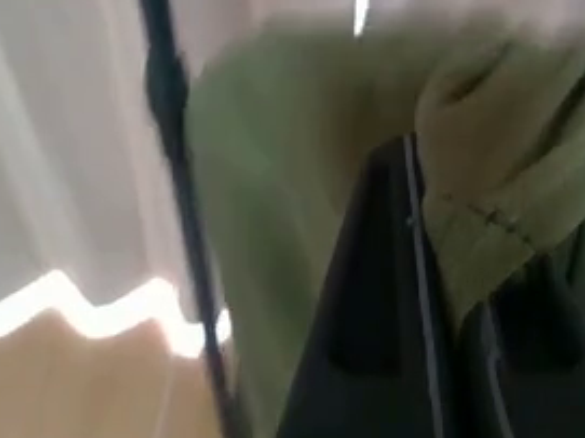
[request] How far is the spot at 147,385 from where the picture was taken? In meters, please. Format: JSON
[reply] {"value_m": 1.190}
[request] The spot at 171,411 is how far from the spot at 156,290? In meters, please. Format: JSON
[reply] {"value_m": 0.206}
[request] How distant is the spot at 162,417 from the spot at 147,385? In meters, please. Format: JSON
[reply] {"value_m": 0.061}
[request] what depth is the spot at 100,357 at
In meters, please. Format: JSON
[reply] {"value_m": 1.223}
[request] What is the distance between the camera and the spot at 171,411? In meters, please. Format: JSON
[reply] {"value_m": 1.166}
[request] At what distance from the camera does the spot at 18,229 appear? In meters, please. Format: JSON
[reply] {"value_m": 1.143}
